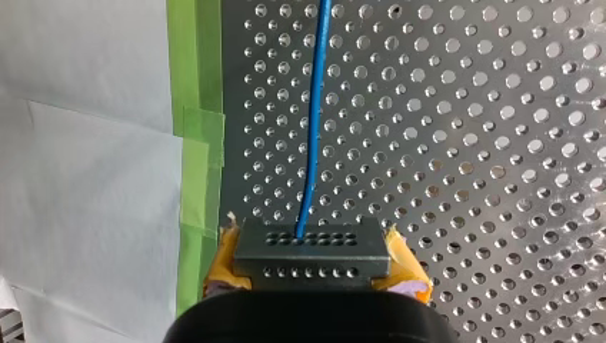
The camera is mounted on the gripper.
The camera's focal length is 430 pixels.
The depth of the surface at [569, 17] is 25.9 centimeters.
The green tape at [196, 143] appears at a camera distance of 37.3 centimeters.
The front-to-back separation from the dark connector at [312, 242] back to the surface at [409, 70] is 18.1 centimeters.
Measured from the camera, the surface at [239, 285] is 11.3 centimeters away.
